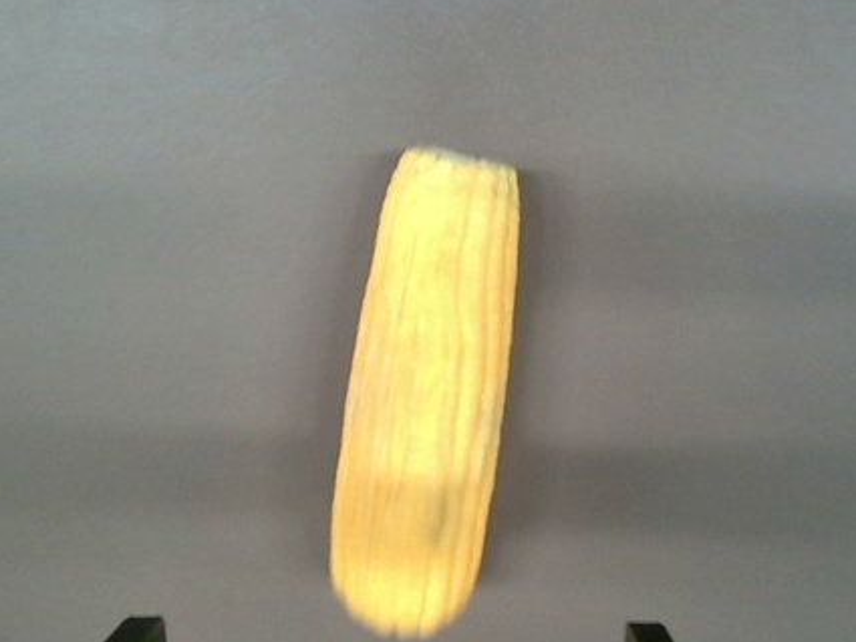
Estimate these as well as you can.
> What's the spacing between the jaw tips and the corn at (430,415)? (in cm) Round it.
8
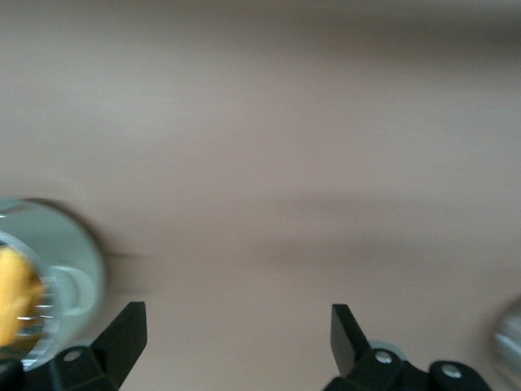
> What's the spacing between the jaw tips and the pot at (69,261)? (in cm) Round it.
40
